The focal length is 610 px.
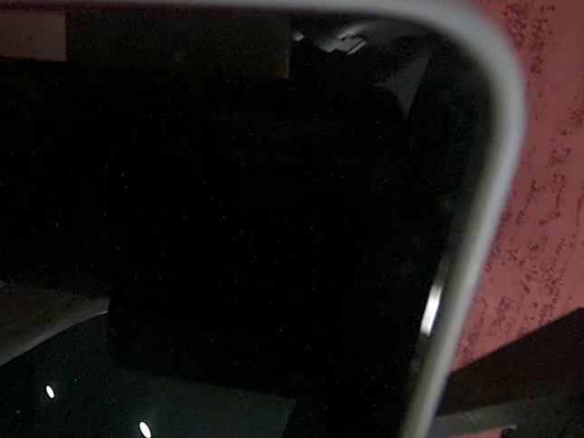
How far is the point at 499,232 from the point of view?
28.76 inches

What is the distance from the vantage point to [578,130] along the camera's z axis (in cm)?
67.2

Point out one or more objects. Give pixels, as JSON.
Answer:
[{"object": "phone", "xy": [125, 256]}]

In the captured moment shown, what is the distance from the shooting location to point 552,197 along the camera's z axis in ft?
2.29

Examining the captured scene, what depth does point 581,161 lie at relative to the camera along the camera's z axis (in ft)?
2.22

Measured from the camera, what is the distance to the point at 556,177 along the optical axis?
2.269ft
